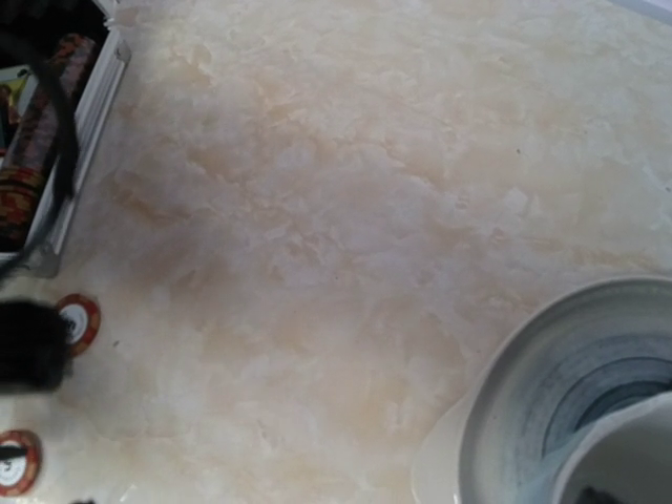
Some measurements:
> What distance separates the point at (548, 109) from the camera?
326 mm
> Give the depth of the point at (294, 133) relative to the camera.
350 mm
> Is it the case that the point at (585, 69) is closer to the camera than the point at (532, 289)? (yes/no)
No
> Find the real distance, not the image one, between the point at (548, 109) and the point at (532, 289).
126 mm
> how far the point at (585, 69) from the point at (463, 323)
202 mm
